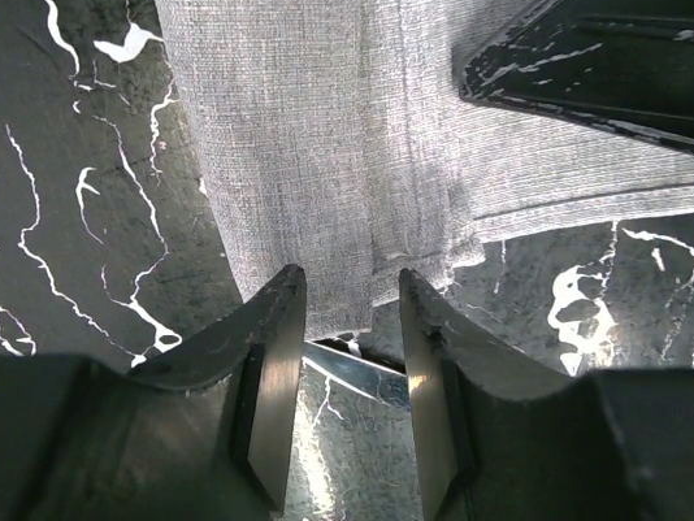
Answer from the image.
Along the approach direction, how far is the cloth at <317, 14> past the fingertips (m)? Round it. 0.05 m
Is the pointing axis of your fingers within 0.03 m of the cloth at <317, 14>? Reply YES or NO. NO
